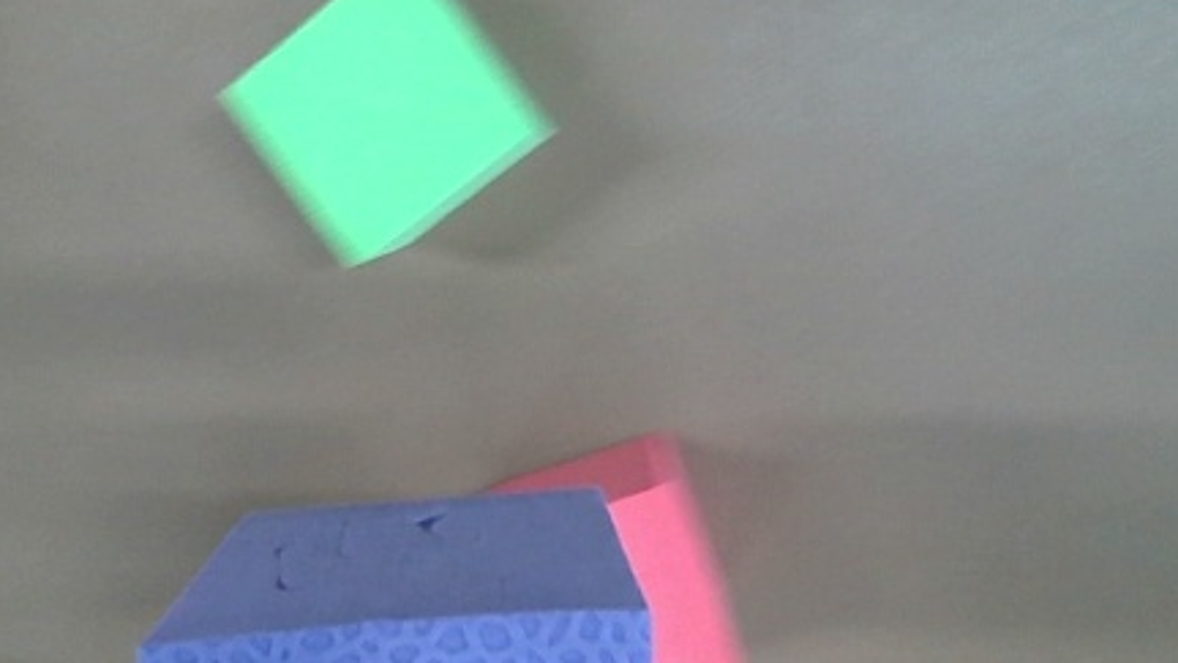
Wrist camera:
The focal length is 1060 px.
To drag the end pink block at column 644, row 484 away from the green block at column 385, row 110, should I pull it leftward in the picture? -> no
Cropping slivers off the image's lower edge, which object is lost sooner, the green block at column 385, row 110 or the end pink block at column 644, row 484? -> the end pink block
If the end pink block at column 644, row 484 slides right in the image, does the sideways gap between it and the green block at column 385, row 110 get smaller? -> no
